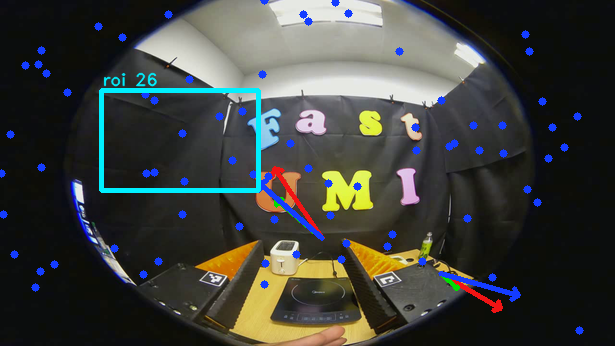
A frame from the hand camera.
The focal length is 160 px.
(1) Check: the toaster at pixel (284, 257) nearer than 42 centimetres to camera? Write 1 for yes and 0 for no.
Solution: 0
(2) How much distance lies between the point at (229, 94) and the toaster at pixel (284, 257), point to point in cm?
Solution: 153.9 centimetres
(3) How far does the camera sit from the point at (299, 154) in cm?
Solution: 105.9 centimetres
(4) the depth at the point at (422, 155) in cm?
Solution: 97.1 centimetres
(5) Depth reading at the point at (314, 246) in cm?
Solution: 90.7 centimetres
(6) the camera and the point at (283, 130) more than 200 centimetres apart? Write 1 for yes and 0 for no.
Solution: 0
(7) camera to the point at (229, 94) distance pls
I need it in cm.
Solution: 114.5 centimetres
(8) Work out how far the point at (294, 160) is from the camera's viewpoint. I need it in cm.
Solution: 105.0 centimetres
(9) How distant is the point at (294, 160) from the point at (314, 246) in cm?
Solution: 67.8 centimetres
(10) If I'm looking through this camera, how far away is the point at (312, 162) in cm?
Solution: 104.3 centimetres
